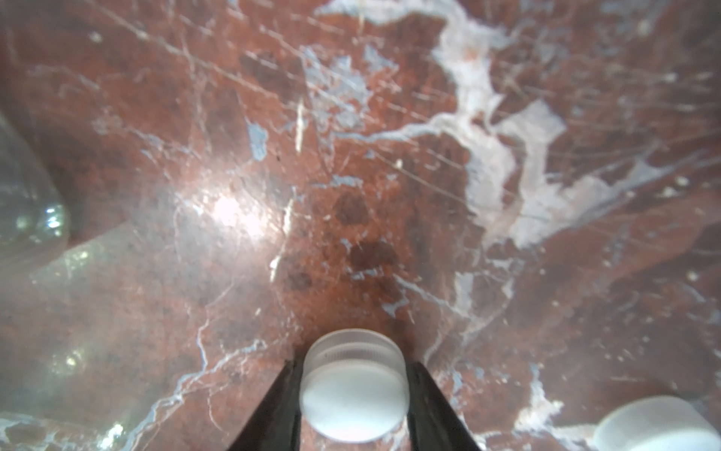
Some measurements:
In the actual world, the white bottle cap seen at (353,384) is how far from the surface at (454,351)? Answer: Approximately 4.1cm.
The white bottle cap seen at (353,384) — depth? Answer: The camera is 8.4cm from the white bottle cap seen at (353,384).
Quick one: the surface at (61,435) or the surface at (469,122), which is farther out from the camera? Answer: Farther: the surface at (61,435)
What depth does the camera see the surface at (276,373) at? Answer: About 10.1cm from the camera.
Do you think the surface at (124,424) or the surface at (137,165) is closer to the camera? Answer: Pretty sure it's the surface at (137,165).
